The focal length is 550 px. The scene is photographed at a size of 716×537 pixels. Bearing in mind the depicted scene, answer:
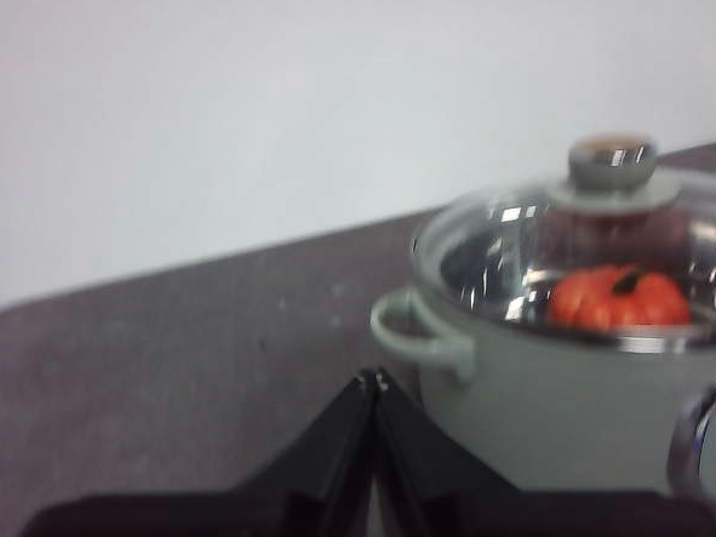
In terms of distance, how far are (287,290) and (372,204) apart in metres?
0.242

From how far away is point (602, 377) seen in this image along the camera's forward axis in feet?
0.777

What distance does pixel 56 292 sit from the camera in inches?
30.42

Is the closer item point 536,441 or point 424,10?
point 536,441

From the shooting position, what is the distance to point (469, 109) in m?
0.815

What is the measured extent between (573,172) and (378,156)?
522 millimetres

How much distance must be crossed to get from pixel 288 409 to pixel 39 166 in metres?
0.493

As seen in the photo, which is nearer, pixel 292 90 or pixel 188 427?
pixel 188 427

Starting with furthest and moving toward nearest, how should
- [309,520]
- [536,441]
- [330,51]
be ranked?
[330,51] → [536,441] → [309,520]

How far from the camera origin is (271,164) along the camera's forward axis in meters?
0.779

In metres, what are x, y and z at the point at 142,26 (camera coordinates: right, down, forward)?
(-0.260, -0.293, 0.678)

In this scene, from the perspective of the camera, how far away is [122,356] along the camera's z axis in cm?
57.7

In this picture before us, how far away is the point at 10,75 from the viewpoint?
663 mm

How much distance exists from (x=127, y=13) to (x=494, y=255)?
54.3 cm

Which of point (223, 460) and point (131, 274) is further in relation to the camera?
point (131, 274)

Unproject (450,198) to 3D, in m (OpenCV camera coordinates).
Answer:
(0.145, -0.111, 0.865)

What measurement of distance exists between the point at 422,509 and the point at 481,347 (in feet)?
0.675

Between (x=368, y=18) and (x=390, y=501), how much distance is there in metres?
0.738

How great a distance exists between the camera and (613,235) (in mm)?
320

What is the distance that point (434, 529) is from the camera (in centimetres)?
6.7

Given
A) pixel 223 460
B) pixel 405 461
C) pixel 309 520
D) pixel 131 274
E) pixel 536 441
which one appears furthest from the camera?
pixel 131 274

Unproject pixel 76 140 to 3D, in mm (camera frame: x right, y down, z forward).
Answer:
(-353, -162, 708)

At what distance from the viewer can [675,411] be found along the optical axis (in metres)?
0.232
